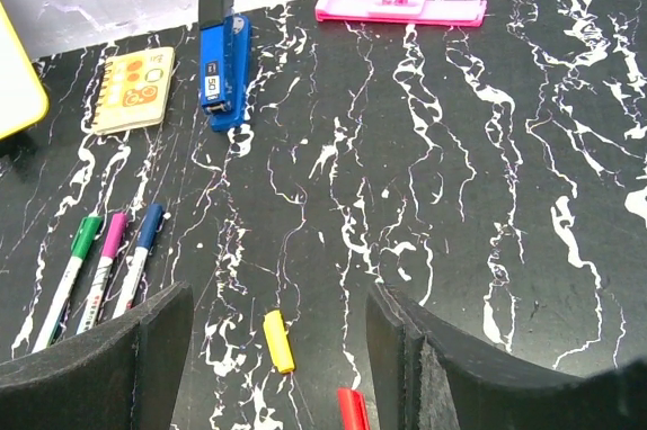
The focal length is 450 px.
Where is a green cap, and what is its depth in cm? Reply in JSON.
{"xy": [88, 230], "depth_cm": 39.2}
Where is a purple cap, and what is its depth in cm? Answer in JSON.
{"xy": [117, 225], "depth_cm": 38.6}
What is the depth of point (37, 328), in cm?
37.2
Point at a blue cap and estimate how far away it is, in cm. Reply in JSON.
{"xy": [156, 211], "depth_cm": 38.2}
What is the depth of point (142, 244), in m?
0.37
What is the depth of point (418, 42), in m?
0.40
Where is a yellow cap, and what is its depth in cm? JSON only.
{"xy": [275, 334], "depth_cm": 30.4}
